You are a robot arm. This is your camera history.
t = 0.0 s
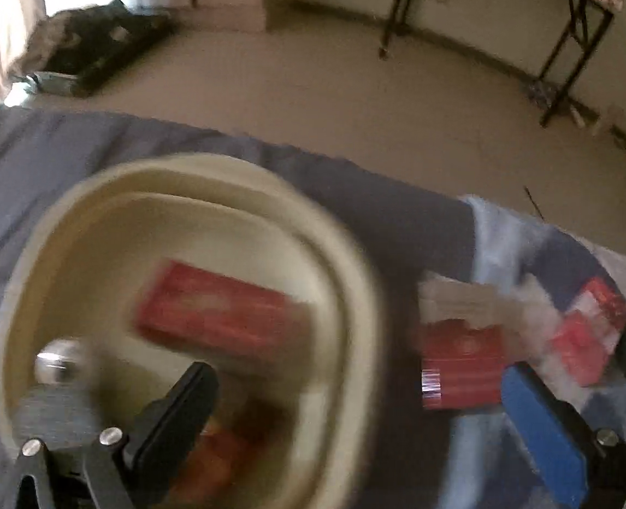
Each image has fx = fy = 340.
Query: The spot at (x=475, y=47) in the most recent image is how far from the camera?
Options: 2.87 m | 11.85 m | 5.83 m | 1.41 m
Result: 1.41 m
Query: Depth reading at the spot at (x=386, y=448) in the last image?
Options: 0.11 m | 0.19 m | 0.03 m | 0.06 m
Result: 0.19 m
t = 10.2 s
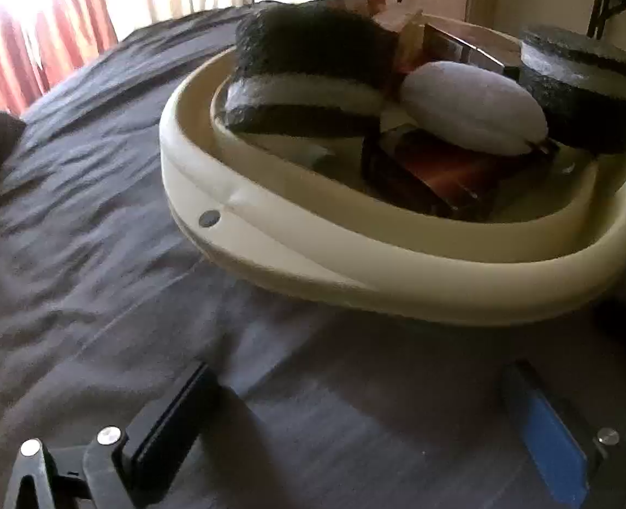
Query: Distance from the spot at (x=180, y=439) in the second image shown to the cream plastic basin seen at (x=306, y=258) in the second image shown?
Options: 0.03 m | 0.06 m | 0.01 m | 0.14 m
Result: 0.06 m
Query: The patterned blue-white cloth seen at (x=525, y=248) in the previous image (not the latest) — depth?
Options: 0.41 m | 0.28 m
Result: 0.28 m
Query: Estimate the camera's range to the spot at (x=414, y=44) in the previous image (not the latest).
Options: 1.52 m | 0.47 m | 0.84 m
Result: 1.52 m
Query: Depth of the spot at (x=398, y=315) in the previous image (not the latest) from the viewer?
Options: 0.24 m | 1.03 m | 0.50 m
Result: 0.24 m
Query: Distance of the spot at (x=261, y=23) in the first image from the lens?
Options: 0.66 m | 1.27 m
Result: 1.27 m
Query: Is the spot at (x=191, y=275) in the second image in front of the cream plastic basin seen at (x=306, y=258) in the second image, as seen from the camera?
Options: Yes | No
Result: No
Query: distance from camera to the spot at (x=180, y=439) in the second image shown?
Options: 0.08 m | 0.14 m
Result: 0.08 m
